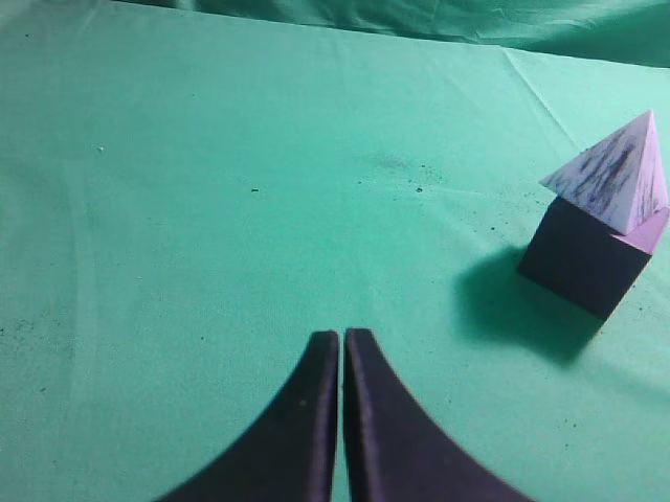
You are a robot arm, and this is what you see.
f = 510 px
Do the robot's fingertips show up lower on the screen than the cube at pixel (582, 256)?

Yes.

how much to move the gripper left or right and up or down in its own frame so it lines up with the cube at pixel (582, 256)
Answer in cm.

In the gripper frame, pointing the fingers straight at the cube at pixel (582, 256) calls for a shift of 14.5 cm right and 5.2 cm down.

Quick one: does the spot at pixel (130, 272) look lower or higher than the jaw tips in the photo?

In the photo, the spot at pixel (130, 272) appears higher than the jaw tips.

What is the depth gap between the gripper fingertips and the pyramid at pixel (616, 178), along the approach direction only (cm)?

19.1 cm forward.

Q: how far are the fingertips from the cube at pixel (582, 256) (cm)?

The fingertips are 24.2 cm from the cube at pixel (582, 256).

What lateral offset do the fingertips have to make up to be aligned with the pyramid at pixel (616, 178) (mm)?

159 mm right to line up with the pyramid at pixel (616, 178).

